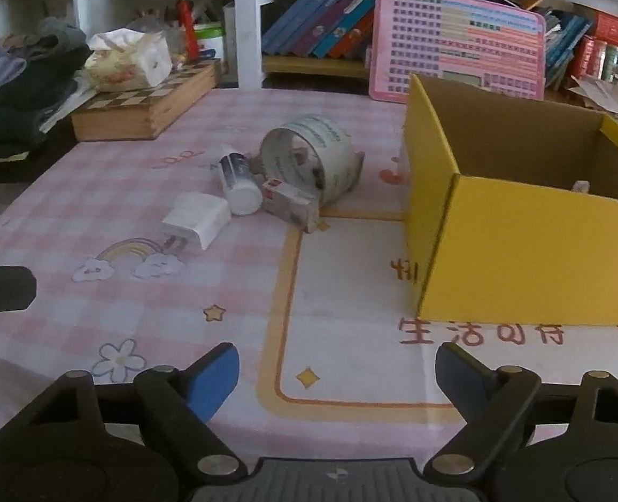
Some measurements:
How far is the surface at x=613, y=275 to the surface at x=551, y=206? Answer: around 9.1 centimetres
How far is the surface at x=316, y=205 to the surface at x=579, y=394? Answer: around 28.4 centimetres
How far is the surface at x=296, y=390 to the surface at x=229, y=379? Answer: around 11.8 centimetres
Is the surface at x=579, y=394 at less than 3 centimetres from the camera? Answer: no
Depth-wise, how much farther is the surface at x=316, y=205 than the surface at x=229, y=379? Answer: around 21.7 centimetres
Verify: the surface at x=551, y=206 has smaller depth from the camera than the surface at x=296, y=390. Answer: yes
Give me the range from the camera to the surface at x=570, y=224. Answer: around 20.1 centimetres
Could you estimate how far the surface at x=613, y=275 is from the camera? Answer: around 22.2 centimetres
